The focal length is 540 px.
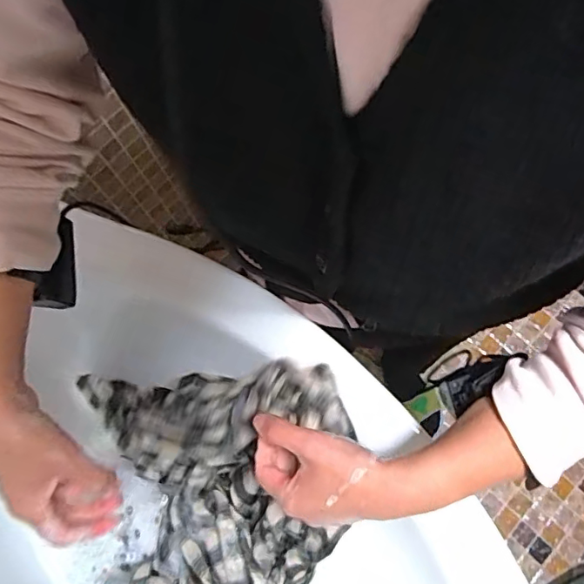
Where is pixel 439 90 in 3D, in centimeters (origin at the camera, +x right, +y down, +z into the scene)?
(5.7, -7.7, 20.8)

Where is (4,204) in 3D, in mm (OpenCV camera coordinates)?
(-178, -54, 365)

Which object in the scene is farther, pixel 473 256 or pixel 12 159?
pixel 12 159

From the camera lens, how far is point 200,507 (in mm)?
527

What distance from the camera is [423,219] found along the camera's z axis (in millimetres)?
270

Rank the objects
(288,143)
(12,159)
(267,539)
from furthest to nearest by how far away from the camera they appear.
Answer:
(267,539)
(12,159)
(288,143)

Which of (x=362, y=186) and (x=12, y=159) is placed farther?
(x=12, y=159)

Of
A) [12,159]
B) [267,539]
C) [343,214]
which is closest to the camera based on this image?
[343,214]

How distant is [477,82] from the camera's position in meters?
0.198

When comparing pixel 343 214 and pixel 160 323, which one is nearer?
pixel 343 214

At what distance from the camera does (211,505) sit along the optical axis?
0.531 metres

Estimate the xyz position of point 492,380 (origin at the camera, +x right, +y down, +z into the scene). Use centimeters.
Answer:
(14.4, 6.4, 37.2)

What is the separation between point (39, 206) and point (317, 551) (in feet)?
1.295

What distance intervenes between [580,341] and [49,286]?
1.246 ft

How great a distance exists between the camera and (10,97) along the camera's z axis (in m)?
0.355

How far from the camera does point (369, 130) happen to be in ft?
0.800

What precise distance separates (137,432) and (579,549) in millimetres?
1263

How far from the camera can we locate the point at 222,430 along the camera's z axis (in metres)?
0.496

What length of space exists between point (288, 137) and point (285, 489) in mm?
249

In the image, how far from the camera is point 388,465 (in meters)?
0.349

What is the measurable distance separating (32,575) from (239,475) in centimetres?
25.4

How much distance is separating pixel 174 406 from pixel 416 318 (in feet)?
0.820

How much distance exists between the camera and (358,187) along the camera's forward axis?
0.278m
